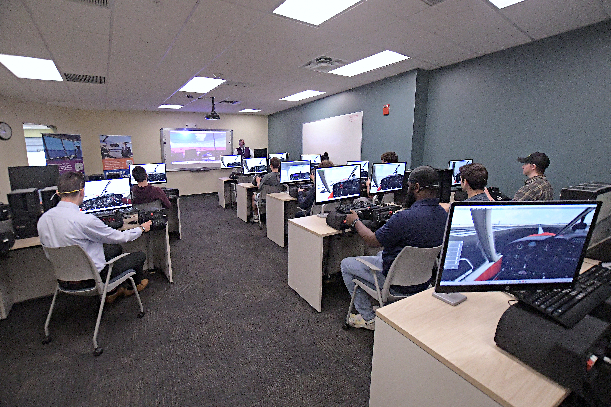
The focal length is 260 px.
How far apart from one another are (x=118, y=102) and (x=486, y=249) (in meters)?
8.15

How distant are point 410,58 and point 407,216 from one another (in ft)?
11.3

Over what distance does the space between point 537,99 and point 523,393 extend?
13.7ft

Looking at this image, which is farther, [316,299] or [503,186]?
[503,186]

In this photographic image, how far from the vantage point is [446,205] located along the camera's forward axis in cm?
314

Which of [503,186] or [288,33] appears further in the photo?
[503,186]

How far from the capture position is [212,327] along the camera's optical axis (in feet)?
7.51

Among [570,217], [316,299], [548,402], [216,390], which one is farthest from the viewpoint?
[316,299]

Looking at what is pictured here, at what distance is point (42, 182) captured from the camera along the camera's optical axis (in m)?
2.93

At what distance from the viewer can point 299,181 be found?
194 inches

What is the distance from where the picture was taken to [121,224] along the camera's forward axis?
2.52 metres

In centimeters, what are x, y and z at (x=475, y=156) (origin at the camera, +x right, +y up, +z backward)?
(275, 76, -426)

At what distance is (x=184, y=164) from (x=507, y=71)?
853 centimetres

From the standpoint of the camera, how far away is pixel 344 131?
248 inches

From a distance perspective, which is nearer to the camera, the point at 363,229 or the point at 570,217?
the point at 570,217

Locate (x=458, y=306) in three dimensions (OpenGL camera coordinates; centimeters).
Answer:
(72, -48, -124)

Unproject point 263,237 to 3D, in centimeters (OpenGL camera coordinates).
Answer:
(-73, -59, -457)

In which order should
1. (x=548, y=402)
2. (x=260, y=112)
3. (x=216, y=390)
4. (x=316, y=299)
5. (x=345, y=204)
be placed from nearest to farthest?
(x=548, y=402) → (x=216, y=390) → (x=316, y=299) → (x=345, y=204) → (x=260, y=112)

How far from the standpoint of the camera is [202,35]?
2.99m

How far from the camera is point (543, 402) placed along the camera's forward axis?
0.76m

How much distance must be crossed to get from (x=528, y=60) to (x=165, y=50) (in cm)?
482

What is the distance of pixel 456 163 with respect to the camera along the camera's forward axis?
4.02 m

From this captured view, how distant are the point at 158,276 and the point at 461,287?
3.29 meters
